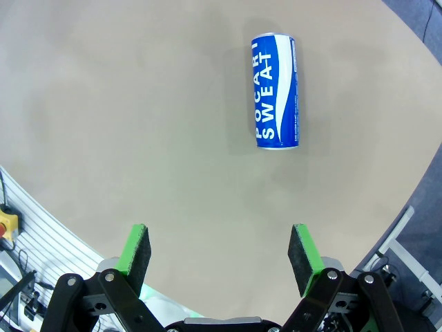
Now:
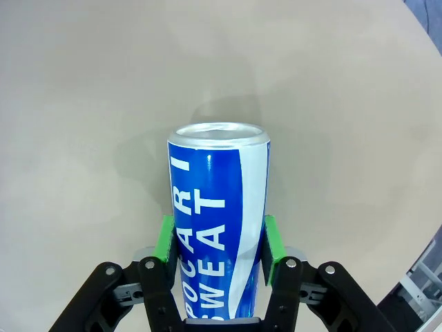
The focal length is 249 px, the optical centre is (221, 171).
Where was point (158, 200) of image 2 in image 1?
[250, 86]
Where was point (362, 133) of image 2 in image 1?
[358, 65]
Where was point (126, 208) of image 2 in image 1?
[231, 89]
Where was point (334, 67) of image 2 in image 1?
[338, 30]
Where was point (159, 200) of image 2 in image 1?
[250, 86]
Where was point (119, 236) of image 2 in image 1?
[222, 107]
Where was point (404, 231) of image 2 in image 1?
[403, 144]
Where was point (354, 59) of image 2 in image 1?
[349, 27]
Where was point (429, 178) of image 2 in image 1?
[415, 107]
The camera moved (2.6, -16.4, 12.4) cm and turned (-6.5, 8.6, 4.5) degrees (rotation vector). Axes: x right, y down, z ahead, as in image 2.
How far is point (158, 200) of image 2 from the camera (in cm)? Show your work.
In image 1: (250, 86)
Lens distortion: small
Corrected for the turn = (250, 86) rotated by (6.5, -8.6, -4.5) degrees = (205, 53)
Disparity in y = 53 - 200 = -147 px
Pixels from centre = 53 - 171 = -118 px
Depth = (focal length * move down - pixels from centre * move ahead) / disparity = (249 * (-16.4) - (-118) * 12.4) / (-147) = (-4083.6 - (-1463.2)) / (-147) = -2620.4 / (-147) = 17.8 cm
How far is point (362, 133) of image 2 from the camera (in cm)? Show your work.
In image 1: (358, 65)
Lens distortion: too large to triangulate
Depth by eye: about 16.9 cm
